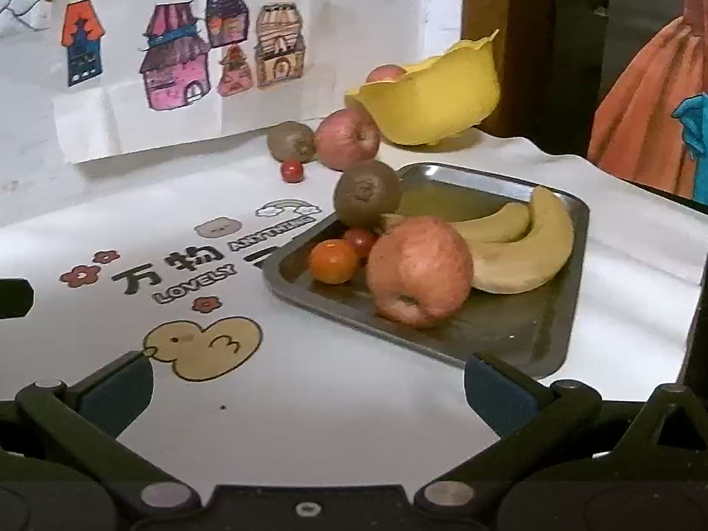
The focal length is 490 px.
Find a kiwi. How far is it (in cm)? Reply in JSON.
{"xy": [292, 140], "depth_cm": 54.1}
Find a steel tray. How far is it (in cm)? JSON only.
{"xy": [517, 331], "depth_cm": 28.5}
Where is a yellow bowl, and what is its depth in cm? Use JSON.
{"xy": [433, 104], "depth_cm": 54.1}
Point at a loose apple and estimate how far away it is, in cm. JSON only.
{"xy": [347, 139], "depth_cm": 50.9}
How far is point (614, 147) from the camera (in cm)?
80.0
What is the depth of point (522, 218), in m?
0.375
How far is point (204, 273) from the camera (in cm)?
34.7
